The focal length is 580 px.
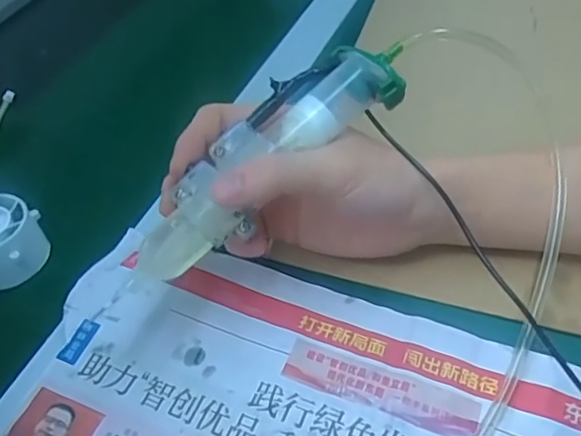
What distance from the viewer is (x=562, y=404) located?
0.284 m

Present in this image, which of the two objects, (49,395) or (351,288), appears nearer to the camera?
(49,395)

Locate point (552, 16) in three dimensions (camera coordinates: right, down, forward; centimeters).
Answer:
(38.0, -29.2, 84.0)

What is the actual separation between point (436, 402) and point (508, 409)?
0.113 ft

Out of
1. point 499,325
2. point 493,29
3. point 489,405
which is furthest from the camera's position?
point 493,29

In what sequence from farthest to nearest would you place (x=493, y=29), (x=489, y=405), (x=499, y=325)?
(x=493, y=29)
(x=499, y=325)
(x=489, y=405)

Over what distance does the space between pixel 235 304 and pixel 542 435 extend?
170mm

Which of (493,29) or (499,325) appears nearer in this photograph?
(499,325)

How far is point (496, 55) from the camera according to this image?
3.012 feet

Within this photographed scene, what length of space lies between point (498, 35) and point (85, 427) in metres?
0.835

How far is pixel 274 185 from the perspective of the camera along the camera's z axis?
0.880 feet

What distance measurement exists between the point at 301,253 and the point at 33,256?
0.168 m

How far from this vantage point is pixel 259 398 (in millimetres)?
295

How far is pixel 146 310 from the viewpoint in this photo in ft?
1.083

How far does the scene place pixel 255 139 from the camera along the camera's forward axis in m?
0.290

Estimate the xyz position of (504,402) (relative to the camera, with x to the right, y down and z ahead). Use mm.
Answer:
(106, 91, 287)

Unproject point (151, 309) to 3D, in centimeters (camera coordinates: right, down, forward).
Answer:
(-7.9, 5.2, 33.0)

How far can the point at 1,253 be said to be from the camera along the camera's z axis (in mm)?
348

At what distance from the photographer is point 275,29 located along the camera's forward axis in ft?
5.339

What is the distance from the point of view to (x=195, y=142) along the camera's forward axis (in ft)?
0.968

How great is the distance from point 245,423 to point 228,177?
0.122 meters

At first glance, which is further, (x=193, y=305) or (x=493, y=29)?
(x=493, y=29)

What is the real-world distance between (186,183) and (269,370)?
107 millimetres
